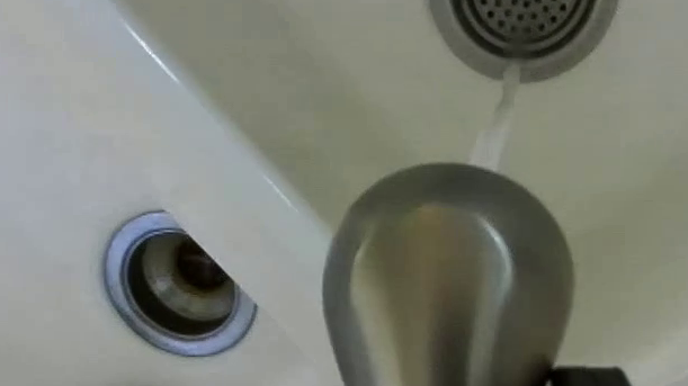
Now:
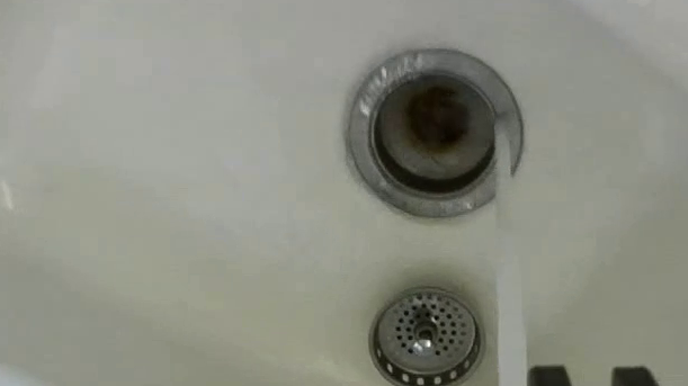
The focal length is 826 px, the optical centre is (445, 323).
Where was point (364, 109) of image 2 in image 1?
[120, 246]
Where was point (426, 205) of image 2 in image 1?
[162, 339]
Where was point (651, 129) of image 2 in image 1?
hidden
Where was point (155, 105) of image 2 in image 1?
out of view
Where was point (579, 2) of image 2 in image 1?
[211, 255]
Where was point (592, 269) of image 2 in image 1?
out of view
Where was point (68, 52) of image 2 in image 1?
out of view
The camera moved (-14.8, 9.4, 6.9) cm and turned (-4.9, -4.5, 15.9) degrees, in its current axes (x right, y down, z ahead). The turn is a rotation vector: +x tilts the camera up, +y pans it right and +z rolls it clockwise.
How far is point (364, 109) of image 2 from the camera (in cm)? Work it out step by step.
Same point in image 1: (120, 246)
Lens distortion: small
Corrected for the turn = (120, 246) rotated by (4.9, 4.5, -15.9) degrees = (172, 260)
Shift in x = 172 - 364 = -192 px
Pixels from centre = 172 - 445 = -273 px
Depth = (focal length * move right - pixels from centre * move ahead) / shift = (826 * (-14.8) - (-273) * 6.9) / (-192) = (-12224.8 - (-1883.7)) / (-192) = -10341.1 / (-192) = 53.9 cm
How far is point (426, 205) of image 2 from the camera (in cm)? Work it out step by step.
Same point in image 1: (162, 339)
Lens distortion: small
Corrected for the turn = (162, 339) rotated by (4.9, 4.5, -15.9) degrees = (238, 336)
Shift in x = 238 - 426 = -188 px
Pixels from centre = 238 - 445 = -207 px
Depth = (focal length * move right - pixels from centre * move ahead) / shift = (826 * (-14.8) - (-207) * 6.9) / (-188) = (-12224.8 - (-1428.3)) / (-188) = -10796.5 / (-188) = 57.4 cm
